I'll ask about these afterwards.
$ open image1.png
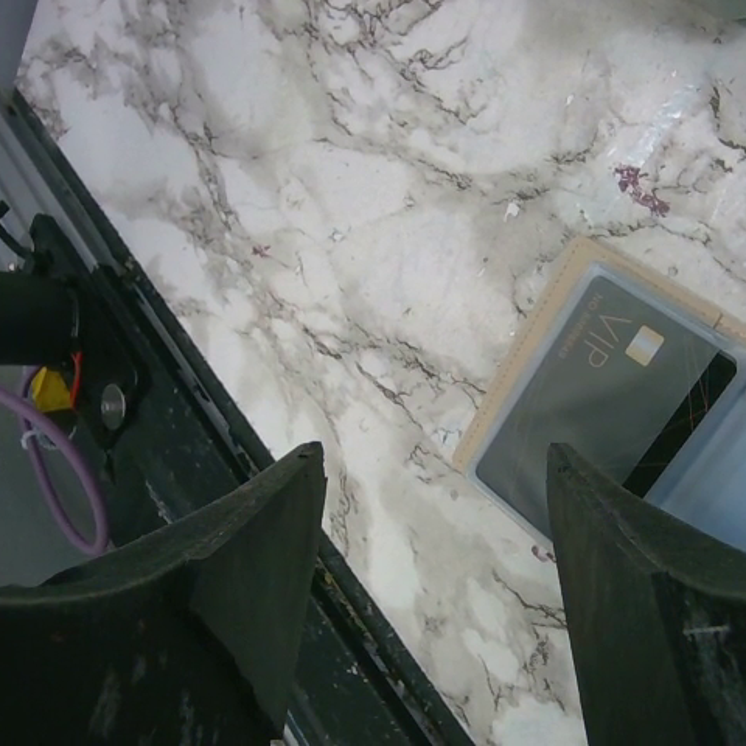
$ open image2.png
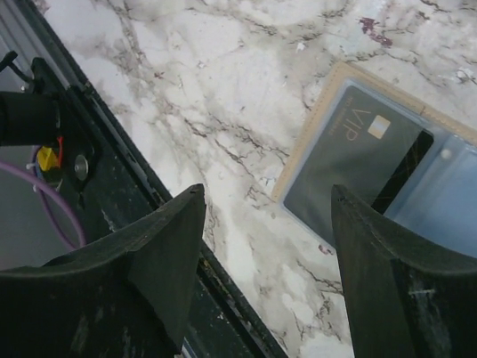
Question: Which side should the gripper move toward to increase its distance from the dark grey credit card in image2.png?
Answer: left

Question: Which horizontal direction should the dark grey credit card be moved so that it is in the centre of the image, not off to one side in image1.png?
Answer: left

